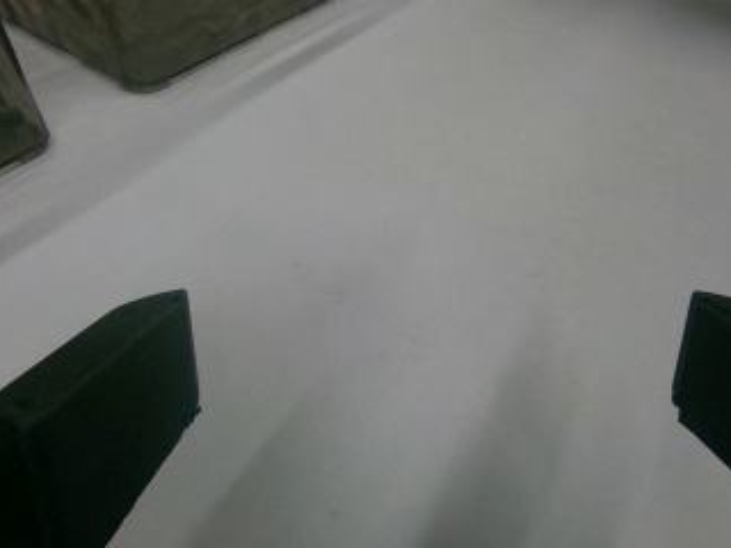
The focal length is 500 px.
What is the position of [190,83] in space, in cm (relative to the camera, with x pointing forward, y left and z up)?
(20.9, 7.2, 7.9)

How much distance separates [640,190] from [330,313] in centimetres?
14.5

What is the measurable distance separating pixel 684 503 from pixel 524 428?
0.144 feet

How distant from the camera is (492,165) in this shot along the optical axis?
0.20 m

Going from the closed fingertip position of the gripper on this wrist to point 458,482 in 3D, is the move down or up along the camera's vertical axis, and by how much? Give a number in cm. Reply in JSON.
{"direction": "down", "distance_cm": 4.4}

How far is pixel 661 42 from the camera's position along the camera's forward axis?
0.983 feet

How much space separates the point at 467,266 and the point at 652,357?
0.06 meters

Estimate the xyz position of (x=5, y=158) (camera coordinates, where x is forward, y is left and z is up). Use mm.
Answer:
(165, 116, 37)

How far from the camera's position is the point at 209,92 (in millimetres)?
208

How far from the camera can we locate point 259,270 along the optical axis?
0.505 ft

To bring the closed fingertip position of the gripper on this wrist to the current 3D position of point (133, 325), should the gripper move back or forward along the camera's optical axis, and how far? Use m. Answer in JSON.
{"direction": "back", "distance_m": 0.041}

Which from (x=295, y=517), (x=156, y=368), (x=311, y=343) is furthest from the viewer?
(x=311, y=343)

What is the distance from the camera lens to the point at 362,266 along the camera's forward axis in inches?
6.28

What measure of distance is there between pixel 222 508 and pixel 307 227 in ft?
0.29

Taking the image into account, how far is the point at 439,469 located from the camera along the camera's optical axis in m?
0.12

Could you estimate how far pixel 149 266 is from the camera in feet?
0.49

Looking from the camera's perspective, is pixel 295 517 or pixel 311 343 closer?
pixel 295 517

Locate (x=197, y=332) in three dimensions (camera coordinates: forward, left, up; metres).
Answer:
(0.138, 0.046, -0.016)

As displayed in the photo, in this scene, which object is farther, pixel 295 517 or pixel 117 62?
pixel 117 62

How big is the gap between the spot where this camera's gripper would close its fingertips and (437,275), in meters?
0.05

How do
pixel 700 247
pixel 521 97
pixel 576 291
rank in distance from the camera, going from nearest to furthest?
pixel 576 291, pixel 700 247, pixel 521 97

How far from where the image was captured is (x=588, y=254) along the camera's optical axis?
17.5 cm

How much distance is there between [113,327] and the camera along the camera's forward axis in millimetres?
72

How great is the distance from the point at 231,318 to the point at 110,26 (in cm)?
12.3

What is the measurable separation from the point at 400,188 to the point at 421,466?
0.333 ft

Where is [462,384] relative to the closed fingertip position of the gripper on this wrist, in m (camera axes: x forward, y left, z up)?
(0.024, -0.012, -0.023)

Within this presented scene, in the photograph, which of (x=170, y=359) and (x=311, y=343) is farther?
(x=311, y=343)
